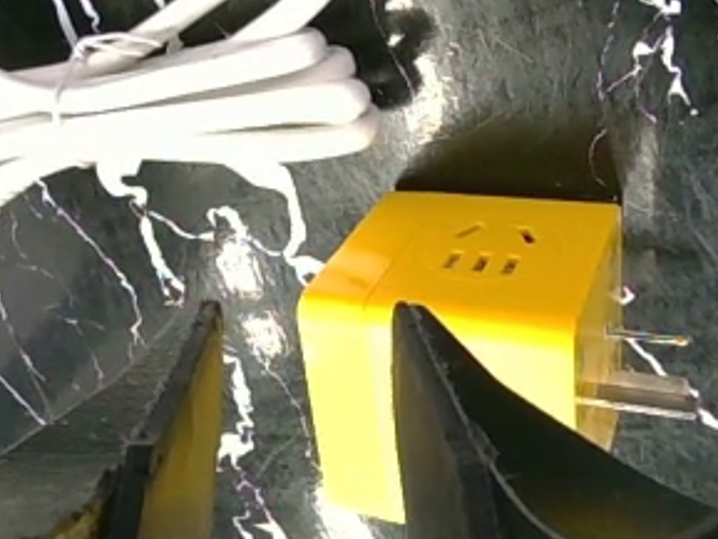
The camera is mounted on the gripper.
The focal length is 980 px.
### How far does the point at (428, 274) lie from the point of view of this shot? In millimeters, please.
208 mm

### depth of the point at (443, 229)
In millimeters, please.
226 mm

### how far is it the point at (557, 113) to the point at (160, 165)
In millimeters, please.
116 mm

